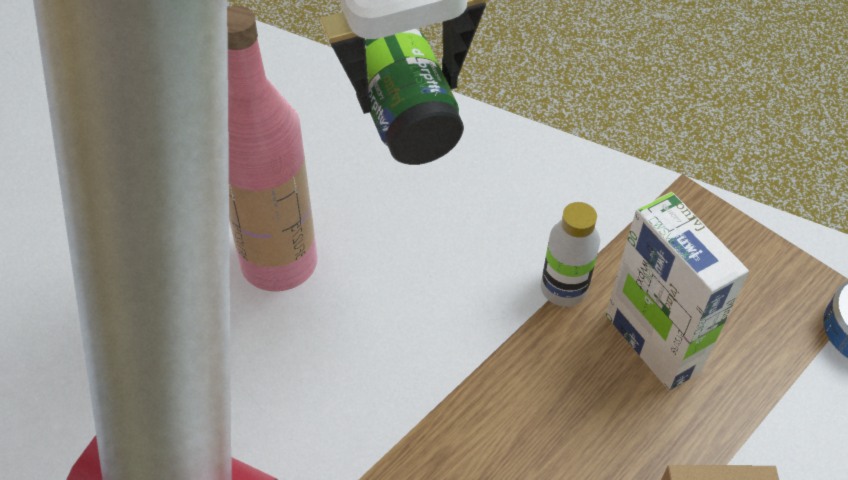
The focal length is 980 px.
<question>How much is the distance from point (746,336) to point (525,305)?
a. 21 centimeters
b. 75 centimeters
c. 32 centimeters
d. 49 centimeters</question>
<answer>a</answer>
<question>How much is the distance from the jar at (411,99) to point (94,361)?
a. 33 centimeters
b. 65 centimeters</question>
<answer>a</answer>
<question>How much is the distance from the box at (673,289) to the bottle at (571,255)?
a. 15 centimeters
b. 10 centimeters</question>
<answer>b</answer>
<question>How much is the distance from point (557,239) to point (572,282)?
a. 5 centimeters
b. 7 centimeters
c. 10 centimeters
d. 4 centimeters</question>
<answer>a</answer>
